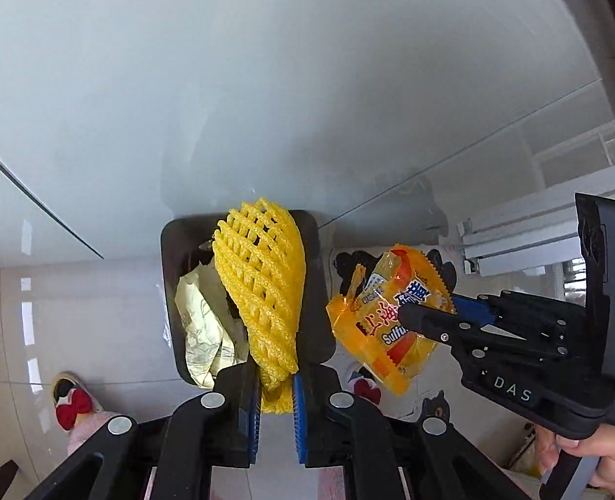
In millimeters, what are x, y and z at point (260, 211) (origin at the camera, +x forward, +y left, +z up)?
(134, 21, 17)

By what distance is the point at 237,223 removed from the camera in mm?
127

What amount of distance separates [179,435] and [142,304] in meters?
0.637

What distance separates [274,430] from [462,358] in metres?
0.694

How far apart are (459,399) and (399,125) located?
3.730ft

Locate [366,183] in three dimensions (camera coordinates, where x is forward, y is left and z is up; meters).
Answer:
(0.316, -0.064, 0.072)

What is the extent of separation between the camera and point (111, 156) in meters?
0.177

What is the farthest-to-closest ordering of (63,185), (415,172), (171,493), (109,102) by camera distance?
(415,172) > (63,185) > (109,102) > (171,493)

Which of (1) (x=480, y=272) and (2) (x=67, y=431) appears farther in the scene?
(1) (x=480, y=272)

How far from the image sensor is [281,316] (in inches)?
3.94

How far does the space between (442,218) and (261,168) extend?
1.440 feet

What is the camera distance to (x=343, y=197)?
36.2 cm

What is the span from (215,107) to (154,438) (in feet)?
0.540

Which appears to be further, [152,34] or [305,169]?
[305,169]

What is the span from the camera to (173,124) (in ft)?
0.532

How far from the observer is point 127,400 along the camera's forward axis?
0.530 m

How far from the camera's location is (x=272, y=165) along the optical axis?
0.248 meters

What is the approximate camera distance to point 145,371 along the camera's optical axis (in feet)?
1.854

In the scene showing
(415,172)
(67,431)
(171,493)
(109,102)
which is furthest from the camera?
(67,431)

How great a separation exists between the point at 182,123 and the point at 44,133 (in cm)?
9.3

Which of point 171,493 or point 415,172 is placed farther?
point 415,172

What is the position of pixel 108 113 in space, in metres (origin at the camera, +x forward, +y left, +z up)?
(0.132, 0.111, 0.081)

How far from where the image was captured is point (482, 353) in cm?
12.1
